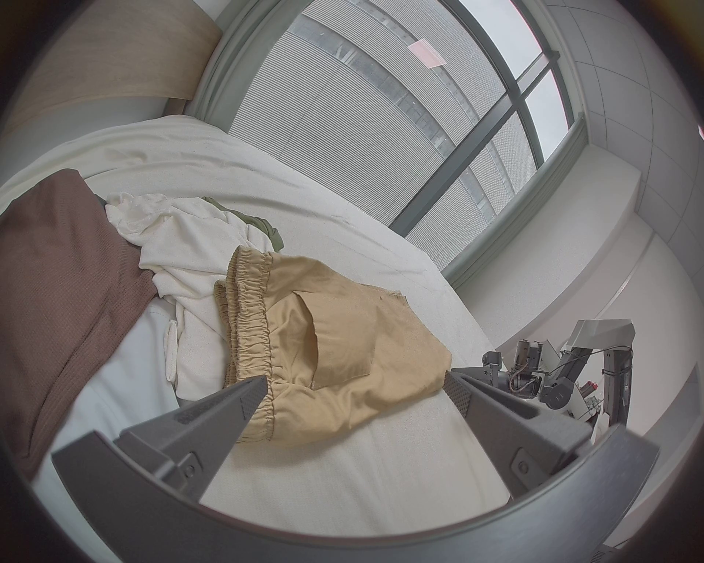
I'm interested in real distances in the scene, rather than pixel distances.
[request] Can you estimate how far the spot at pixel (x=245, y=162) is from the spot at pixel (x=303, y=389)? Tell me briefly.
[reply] Approximately 71.9cm.
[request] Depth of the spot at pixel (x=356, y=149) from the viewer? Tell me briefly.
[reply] 103.8cm from the camera.
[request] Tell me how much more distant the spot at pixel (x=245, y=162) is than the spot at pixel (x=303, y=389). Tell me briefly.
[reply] by 38.7cm
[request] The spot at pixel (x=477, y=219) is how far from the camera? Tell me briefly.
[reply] About 150.4cm from the camera.
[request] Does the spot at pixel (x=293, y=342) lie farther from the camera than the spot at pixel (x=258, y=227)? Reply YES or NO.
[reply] NO.
